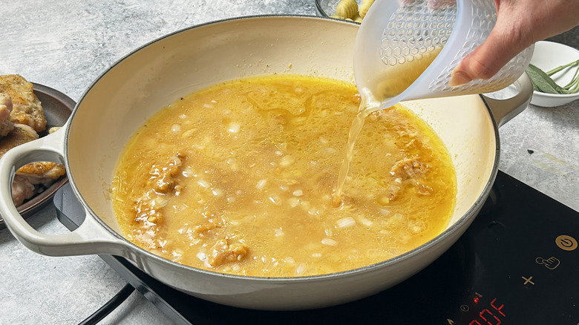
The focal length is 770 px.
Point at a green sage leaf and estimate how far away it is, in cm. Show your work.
Location: (543, 81)
Edges: (527, 68), (560, 93)
Apparent span = sqrt((560 - 527)**2 + (93 - 68)**2) = 41 px
Real span ~ 3.6 cm
Depth = focal length * real span / apparent span = 770 * 3.6 / 41 = 67.6 cm
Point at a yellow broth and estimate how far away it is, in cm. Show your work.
Location: (281, 179)
Edges: (115, 179), (453, 182)
Apparent span = sqrt((453 - 115)**2 + (182 - 179)**2) = 338 px
Real span ~ 24.8 cm
Depth = focal length * real span / apparent span = 770 * 24.8 / 338 = 56.5 cm
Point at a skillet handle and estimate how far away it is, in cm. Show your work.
Location: (512, 102)
Edges: (494, 116), (531, 83)
Apparent span = sqrt((531 - 494)**2 + (116 - 83)**2) = 50 px
Real span ~ 3.5 cm
Depth = focal length * real span / apparent span = 770 * 3.5 / 50 = 53.9 cm
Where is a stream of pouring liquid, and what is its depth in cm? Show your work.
Location: (372, 104)
Edges: (333, 202), (440, 46)
Apparent span = sqrt((440 - 333)**2 + (202 - 46)**2) = 189 px
Real span ~ 13.7 cm
Depth = focal length * real span / apparent span = 770 * 13.7 / 189 = 55.8 cm
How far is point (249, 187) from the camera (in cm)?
55.8
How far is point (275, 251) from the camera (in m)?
0.511
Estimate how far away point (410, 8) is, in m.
0.554
